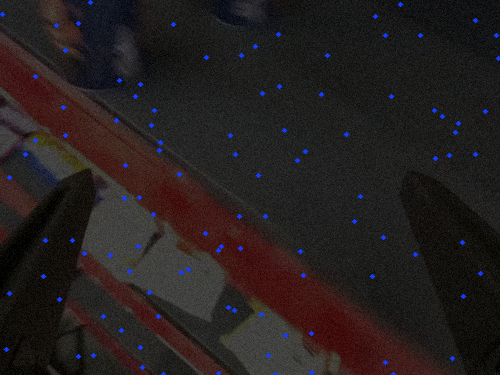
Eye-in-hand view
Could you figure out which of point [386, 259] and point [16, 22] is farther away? Point [16, 22] is the more distant one.
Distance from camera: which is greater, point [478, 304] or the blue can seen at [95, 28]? I think the blue can seen at [95, 28].
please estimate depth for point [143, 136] I'd estimate 26.9 centimeters.
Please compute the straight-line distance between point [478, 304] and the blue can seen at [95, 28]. roughly 23.6 centimeters
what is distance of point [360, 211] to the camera I'd say 26.7 centimeters.
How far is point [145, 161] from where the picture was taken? Around 26.3 centimeters.
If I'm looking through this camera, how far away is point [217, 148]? Close to 27.1 centimeters.
